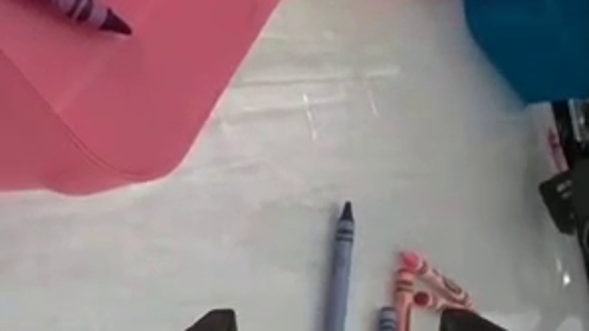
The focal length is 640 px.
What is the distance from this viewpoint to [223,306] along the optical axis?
24.1 cm

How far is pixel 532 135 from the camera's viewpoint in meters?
0.714

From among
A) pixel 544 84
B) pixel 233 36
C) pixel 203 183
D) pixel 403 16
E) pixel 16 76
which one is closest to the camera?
pixel 16 76

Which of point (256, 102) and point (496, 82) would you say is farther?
point (496, 82)

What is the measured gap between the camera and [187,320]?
0.735 ft

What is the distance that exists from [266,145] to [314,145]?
0.042 metres

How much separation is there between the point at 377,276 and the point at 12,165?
25.1 centimetres

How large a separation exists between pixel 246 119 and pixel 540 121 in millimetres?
567

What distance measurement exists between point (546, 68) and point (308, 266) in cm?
39.4

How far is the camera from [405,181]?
16.01 inches

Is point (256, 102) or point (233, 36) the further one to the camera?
point (256, 102)

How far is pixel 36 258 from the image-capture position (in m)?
0.179

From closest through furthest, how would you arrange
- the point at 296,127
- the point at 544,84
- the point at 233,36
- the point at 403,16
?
the point at 233,36
the point at 296,127
the point at 403,16
the point at 544,84

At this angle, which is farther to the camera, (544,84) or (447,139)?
(544,84)

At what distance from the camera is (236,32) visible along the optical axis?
0.584ft

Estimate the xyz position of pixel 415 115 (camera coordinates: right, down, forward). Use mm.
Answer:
(81, -32, 439)

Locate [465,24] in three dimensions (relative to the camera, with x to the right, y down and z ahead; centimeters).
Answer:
(14.8, -12.1, 57.8)

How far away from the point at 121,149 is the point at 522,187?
1.832 feet

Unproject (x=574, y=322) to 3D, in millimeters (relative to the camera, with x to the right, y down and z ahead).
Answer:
(316, 177, 717)

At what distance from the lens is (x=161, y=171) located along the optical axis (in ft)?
0.430

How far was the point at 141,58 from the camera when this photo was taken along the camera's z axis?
0.666ft

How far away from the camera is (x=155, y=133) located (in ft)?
0.492

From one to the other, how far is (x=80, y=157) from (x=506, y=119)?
0.574 metres
